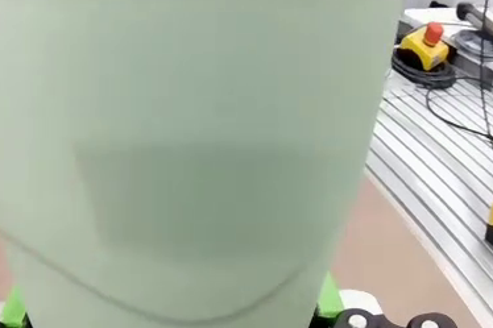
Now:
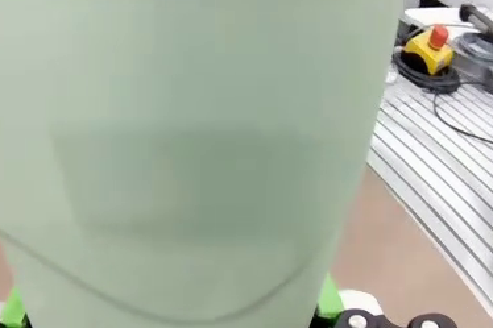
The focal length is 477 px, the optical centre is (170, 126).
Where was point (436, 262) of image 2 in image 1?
[401, 231]
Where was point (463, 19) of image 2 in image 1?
[461, 17]
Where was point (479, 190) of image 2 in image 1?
[466, 179]
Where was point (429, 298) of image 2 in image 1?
[389, 263]
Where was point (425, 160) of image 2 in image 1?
[413, 150]
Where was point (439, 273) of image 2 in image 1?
[402, 241]
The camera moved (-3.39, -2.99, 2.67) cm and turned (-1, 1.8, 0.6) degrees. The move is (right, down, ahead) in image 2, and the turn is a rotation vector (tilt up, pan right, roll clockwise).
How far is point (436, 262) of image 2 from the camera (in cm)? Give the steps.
Match in image 1: (401, 231)
Lens distortion: too large to triangulate
Depth by eye: about 31.3 cm
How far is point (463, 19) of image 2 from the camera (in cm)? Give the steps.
Match in image 1: (461, 17)
Lens distortion: too large to triangulate
Depth by eye: about 94.9 cm
